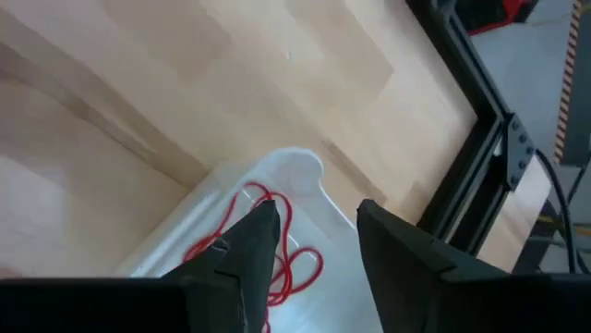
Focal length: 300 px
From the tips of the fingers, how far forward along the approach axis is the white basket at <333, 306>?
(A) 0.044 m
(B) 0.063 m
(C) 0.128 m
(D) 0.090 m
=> D
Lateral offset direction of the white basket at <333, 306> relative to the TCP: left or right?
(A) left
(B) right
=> B
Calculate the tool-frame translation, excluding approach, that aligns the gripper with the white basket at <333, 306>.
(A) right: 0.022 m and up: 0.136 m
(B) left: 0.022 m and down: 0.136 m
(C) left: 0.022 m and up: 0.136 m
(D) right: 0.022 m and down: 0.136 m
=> D
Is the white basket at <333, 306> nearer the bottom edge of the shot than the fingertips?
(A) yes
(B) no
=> A
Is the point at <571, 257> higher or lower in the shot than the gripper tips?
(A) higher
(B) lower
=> B
